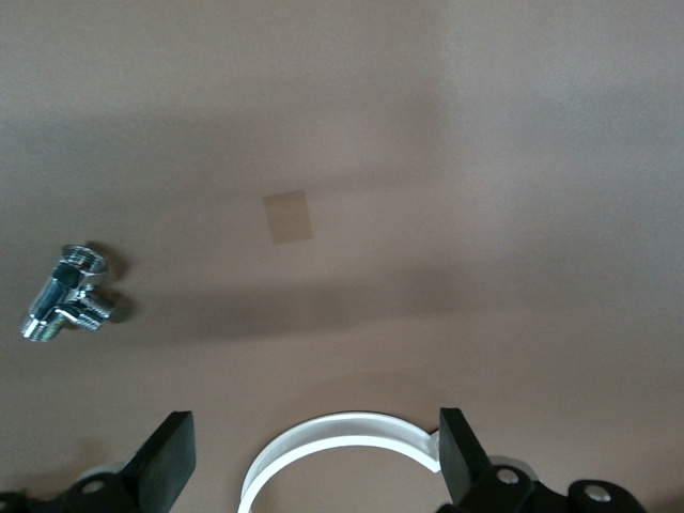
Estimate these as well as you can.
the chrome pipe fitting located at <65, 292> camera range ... 22.7 cm.
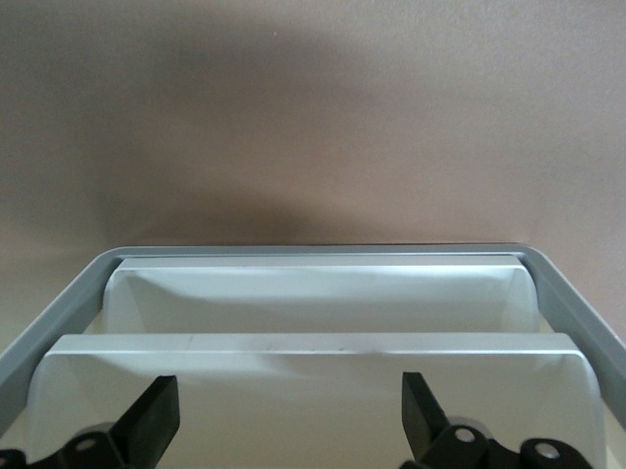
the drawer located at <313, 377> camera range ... 17.7 cm.
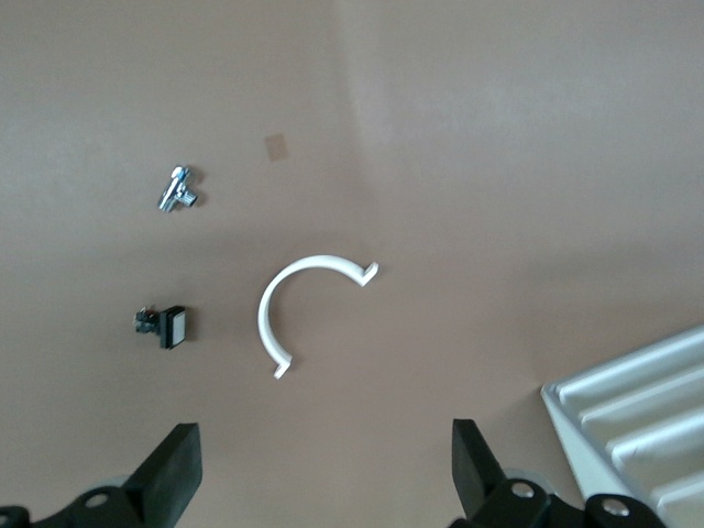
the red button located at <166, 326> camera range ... 54.6 cm.
